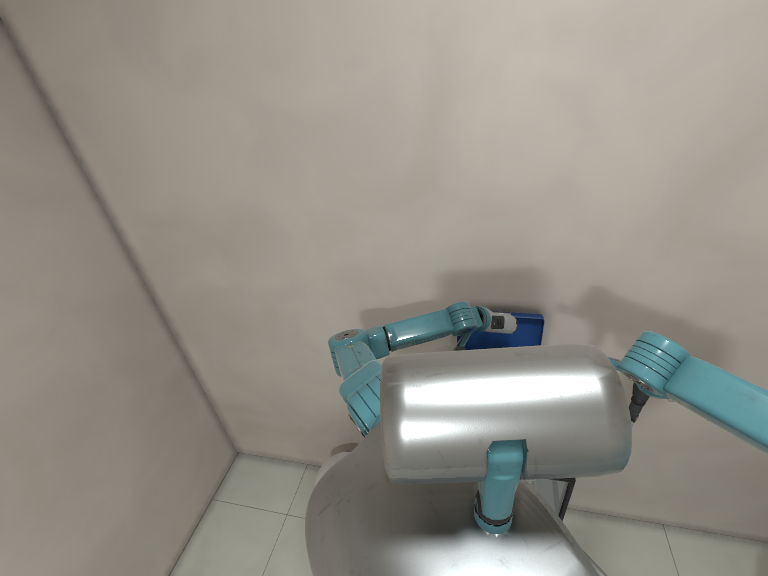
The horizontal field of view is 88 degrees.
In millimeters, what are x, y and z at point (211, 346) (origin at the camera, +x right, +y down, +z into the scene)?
(-718, 244, 1657)

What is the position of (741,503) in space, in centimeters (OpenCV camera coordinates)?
(133.4, 80.4, 148.5)

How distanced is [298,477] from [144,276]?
1216 mm

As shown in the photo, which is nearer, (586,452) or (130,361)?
(586,452)

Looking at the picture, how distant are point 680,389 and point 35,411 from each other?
155.6 centimetres

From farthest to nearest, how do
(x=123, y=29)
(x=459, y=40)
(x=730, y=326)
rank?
(x=730, y=326) > (x=123, y=29) > (x=459, y=40)

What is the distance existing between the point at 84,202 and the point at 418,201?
3.507ft

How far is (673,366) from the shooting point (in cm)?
52.6

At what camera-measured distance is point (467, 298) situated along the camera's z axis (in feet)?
4.002

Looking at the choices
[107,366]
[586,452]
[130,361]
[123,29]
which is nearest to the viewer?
[586,452]

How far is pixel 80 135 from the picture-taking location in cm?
119.1

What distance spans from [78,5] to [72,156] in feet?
1.440

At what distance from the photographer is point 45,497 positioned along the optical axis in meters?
1.200

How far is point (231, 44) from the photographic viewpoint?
94.3 centimetres

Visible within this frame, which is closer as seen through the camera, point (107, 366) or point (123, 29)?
point (123, 29)

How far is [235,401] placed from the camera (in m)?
1.866

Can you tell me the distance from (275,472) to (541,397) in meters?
2.044

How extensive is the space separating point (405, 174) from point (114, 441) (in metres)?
1.376

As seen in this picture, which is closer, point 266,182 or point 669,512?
point 266,182

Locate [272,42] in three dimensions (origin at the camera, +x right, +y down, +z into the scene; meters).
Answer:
(-0.258, -0.568, 0.921)

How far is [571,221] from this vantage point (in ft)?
3.306

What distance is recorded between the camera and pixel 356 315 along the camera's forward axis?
1.367 metres

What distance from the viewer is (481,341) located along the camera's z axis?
1.279 meters
